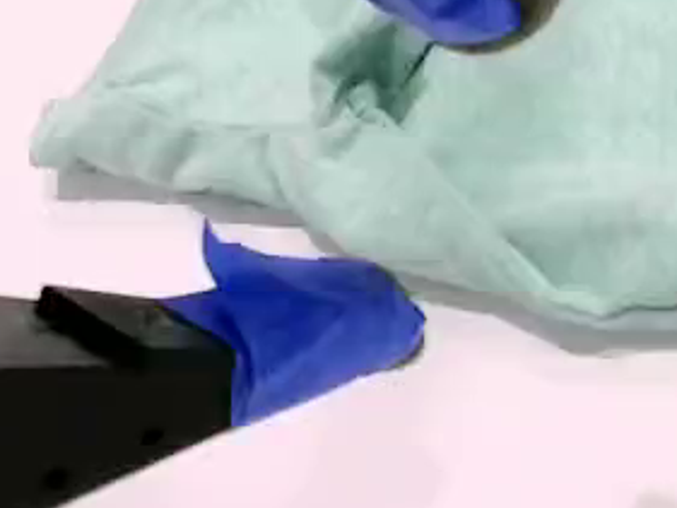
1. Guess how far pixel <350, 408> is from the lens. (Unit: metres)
0.193
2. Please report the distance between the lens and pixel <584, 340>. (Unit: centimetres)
16.8
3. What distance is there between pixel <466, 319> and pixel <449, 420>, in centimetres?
2.2
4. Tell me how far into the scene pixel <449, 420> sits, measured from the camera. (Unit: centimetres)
17.6
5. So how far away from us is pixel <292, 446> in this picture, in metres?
0.196
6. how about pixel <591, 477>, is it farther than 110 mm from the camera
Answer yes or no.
Yes.
